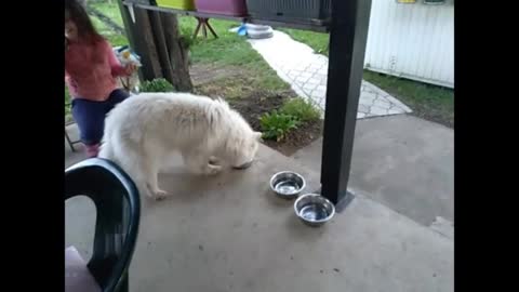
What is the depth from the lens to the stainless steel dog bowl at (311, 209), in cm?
189.4
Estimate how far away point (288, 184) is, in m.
2.141
